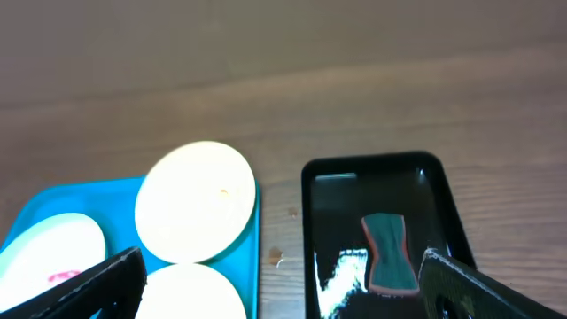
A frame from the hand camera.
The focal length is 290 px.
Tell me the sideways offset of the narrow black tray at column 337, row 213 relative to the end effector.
right by 76 millimeters
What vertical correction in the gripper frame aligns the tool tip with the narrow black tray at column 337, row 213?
down by 164 millimeters
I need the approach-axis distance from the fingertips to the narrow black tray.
260 millimeters
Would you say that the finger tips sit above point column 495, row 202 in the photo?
no
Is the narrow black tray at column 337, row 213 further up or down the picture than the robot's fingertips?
up
